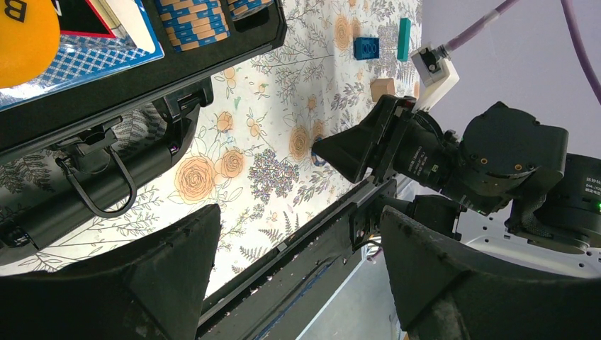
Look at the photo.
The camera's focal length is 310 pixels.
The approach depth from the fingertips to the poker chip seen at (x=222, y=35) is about 3.7 in.
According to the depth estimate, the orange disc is 4.1 in from the camera.
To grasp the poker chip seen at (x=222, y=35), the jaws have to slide left.
